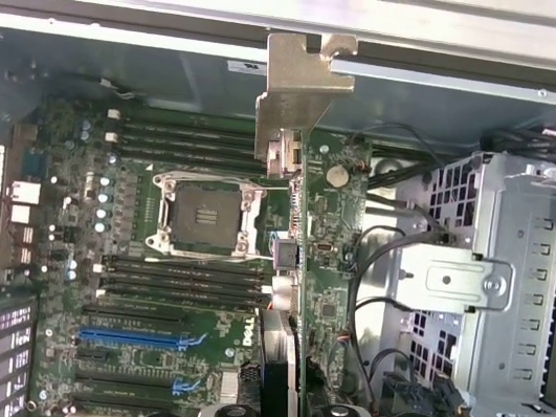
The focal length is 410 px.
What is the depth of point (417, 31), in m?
0.383
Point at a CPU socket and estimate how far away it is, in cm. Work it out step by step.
Position in the image: (208, 214)
Edge pixels: (159, 211), (254, 222)
Size in the image = √((254 − 159)² + (222 − 211)²) = 96 px
True size ≈ 8.6 cm
Distance = focal length × true size ÷ size in the image = 410 × 8.6 ÷ 96 = 36.7 cm
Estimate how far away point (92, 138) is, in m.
0.367
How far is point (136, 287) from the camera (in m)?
0.372
